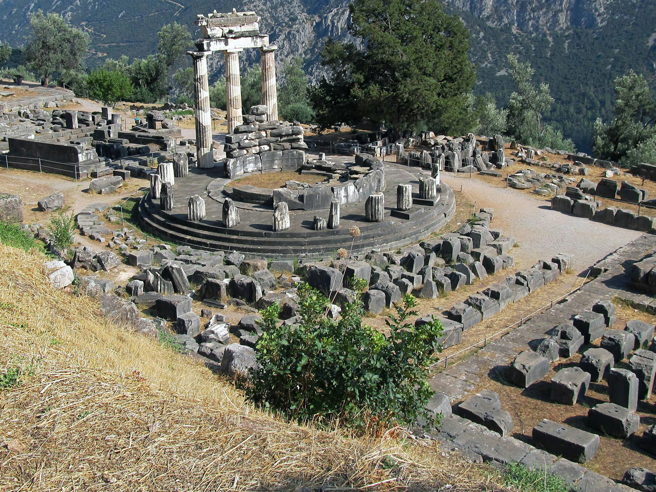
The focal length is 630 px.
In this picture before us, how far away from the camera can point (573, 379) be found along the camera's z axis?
12420 mm

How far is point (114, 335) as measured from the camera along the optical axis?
10297mm

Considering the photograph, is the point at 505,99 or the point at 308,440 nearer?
the point at 308,440

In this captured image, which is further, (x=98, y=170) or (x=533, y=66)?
(x=533, y=66)

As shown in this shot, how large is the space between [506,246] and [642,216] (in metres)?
6.26

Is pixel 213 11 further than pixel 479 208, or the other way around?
pixel 213 11

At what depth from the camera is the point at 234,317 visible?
15.7 m

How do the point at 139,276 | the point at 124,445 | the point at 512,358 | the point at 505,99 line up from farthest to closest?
1. the point at 505,99
2. the point at 139,276
3. the point at 512,358
4. the point at 124,445

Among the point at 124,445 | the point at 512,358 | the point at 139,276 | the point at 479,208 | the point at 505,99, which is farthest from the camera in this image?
the point at 505,99

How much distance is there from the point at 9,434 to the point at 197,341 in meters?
7.64

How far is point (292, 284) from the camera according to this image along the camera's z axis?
17.5m

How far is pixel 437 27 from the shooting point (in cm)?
3408

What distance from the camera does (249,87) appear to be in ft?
156

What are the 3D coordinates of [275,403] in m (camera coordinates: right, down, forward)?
(-0.68, 2.03, 8.35)

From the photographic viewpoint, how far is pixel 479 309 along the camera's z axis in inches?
646

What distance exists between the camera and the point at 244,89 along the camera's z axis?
156 feet

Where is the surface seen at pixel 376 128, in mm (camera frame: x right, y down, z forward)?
(2902, -7055, 37473)

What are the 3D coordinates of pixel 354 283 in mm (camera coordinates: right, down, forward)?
(353, 494, 8611)

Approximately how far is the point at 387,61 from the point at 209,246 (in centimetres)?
1713

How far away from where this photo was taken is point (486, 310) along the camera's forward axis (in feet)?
54.2

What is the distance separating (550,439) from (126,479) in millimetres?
7324

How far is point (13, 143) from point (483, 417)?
26536mm

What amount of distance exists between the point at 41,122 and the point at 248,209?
22.2 meters
